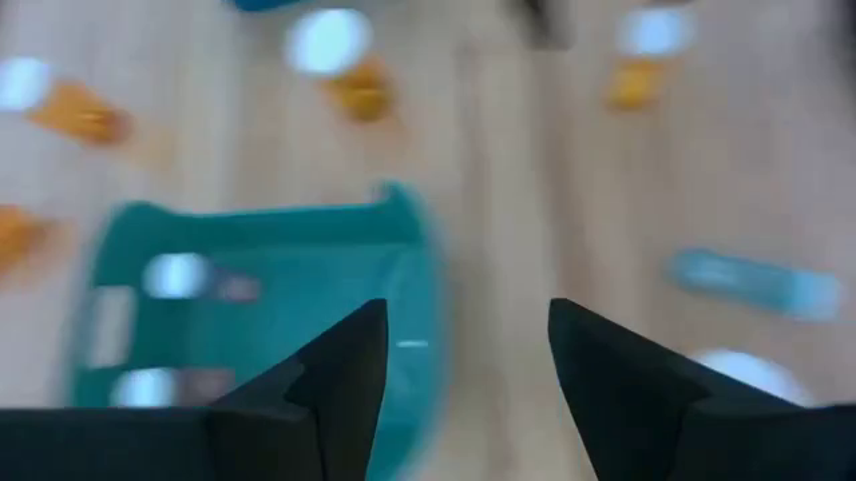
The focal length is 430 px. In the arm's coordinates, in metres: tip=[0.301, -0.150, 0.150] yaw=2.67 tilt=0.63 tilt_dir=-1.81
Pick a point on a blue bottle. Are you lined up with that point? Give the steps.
Blue bottle: pixel (795, 293)
Spot straight below the gripper: (493, 343)
Offset right in the picture ~ 0.152 m
Offset up in the picture ~ 0.020 m
Picture right, in the arm's axes = (cos(yaw), sin(yaw)) = (cos(2.67), sin(2.67)) = (-0.891, 0.454)
Picture up, in the arm's axes = (-sin(yaw), cos(yaw)) = (-0.454, -0.891)
Move = offset right * picture right + offset up * picture up = 0.152 * (-0.891, 0.454) + 0.020 * (-0.454, -0.891) = (-0.145, 0.051) m
New position = tip + move = (0.301, -0.150) + (-0.145, 0.051) = (0.156, -0.099) m
Distance to move = sqrt((-0.145)**2 + 0.051**2) = 0.154 m
Lined up (within 0.02 m)? 0.154 >= 0.02, so no
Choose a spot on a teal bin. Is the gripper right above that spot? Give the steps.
Teal bin: pixel (331, 258)
Spot straight below the gripper: (493, 343)
Offset right in the picture ~ -0.106 m
Offset up in the picture ~ 0.057 m
Picture right, in the arm's axes = (cos(yaw), sin(yaw)) = (cos(2.67), sin(2.67)) = (-0.891, 0.454)
Picture up, in the arm's axes = (-sin(yaw), cos(yaw)) = (-0.454, -0.891)
Move = offset right * picture right + offset up * picture up = -0.106 * (-0.891, 0.454) + 0.057 * (-0.454, -0.891) = (0.069, -0.099) m
New position = tip + move = (0.301, -0.150) + (0.069, -0.099) = (0.370, -0.249) m
Distance to move = sqrt(0.069**2 + (-0.099)**2) = 0.121 m
Lined up (within 0.02 m)? 0.121 >= 0.02, so no
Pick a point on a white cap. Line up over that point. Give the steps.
White cap: pixel (24, 72)
Spot straight below the gripper: (493, 343)
Offset right in the picture ~ -0.321 m
Offset up in the picture ~ 0.190 m
Picture right, in the arm's axes = (cos(yaw), sin(yaw)) = (cos(2.67), sin(2.67)) = (-0.891, 0.454)
Picture up, in the arm's axes = (-sin(yaw), cos(yaw)) = (-0.454, -0.891)
Move = offset right * picture right + offset up * picture up = -0.321 * (-0.891, 0.454) + 0.190 * (-0.454, -0.891) = (0.200, -0.315) m
New position = tip + move = (0.301, -0.150) + (0.200, -0.315) = (0.501, -0.465) m
Distance to move = sqrt(0.200**2 + (-0.315)**2) = 0.373 m
Lined up before the move (within 0.02 m)? 0.373 >= 0.02, so no
